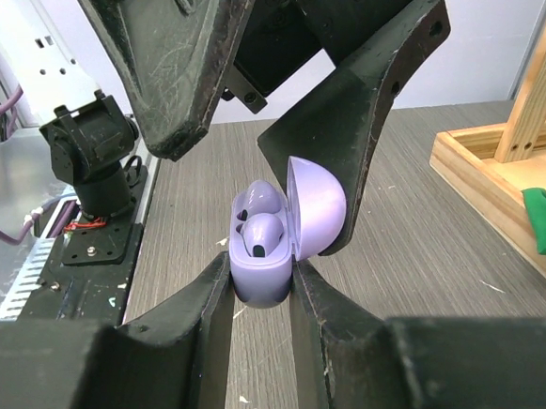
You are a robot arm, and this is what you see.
<question>Is pixel column 24, row 7 more in the foreground than pixel column 167, row 37?</question>
<answer>no</answer>
<question>How far back from the lens is pixel column 199, row 16? Reply in plain English.</question>
<answer>The range from the camera to pixel column 199, row 16 is 0.08 m.</answer>
<question>Give the 3D distance separating pixel column 489, row 259 and pixel column 24, row 7. Reply in plain English.</question>
<answer>Measured in 3D, the distance from pixel column 489, row 259 to pixel column 24, row 7 is 0.53 m.</answer>
